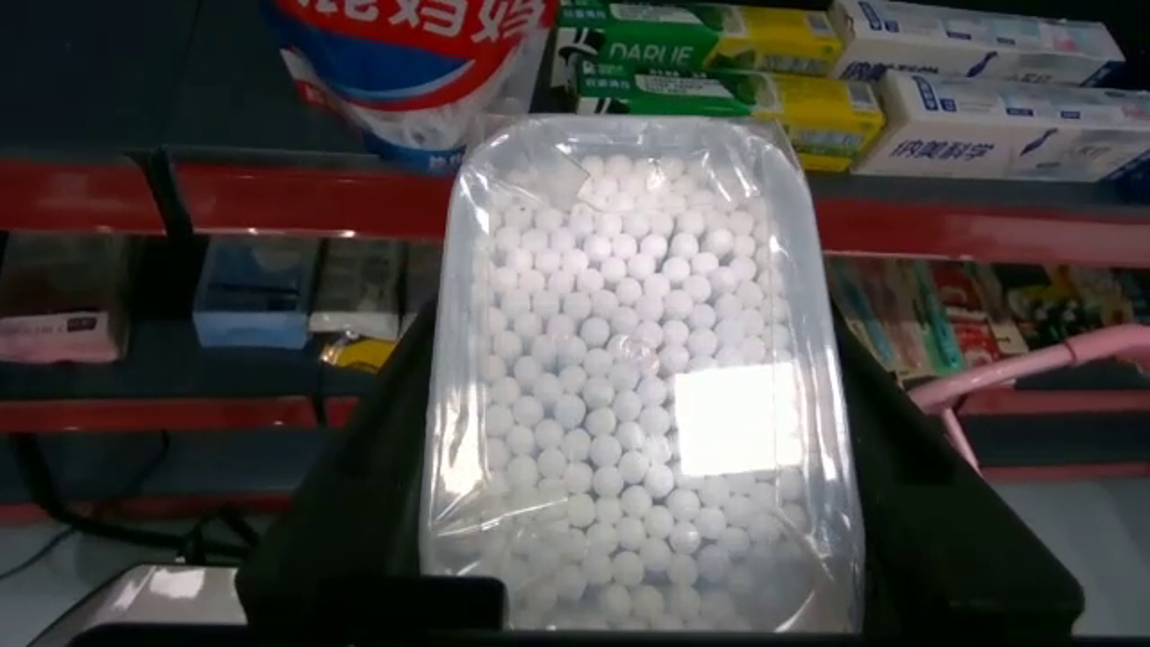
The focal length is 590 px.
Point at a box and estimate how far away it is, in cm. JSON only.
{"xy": [973, 126], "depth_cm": 36.8}
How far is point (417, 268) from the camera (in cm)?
74.1
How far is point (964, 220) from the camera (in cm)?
41.1
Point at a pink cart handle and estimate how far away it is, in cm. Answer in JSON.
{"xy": [1120, 340], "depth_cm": 45.5}
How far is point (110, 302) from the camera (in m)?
0.661
